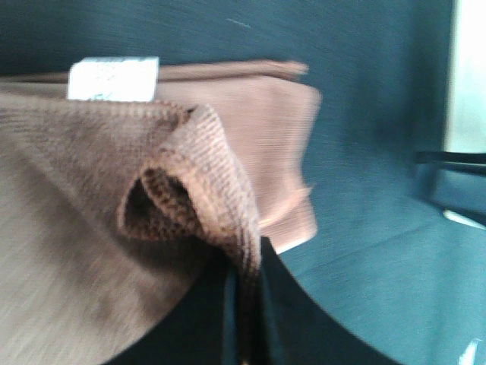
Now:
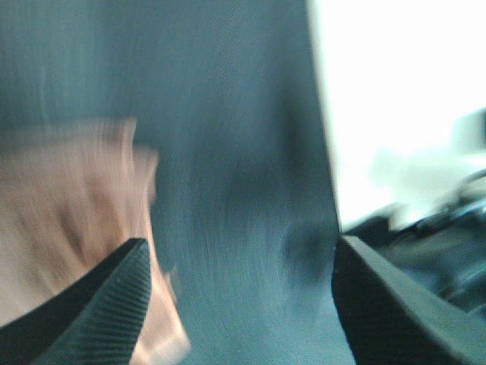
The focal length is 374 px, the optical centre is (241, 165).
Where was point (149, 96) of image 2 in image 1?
out of view
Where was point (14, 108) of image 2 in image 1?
out of view
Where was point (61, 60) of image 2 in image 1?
out of view
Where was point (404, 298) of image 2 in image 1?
on the gripper
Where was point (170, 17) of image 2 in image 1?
out of view
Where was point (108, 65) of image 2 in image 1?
out of view
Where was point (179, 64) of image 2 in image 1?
out of view
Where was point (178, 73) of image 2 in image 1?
out of view
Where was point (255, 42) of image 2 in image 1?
out of view
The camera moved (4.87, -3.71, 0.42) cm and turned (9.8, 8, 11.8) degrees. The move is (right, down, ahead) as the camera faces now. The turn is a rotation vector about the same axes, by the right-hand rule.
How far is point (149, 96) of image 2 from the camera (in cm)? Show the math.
Same point in image 1: out of view, so can't triangulate
Estimated depth ≈ 26.8 cm
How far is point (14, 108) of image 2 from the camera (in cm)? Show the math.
Same point in image 1: out of view, so can't triangulate
Estimated depth ≈ 20.2 cm
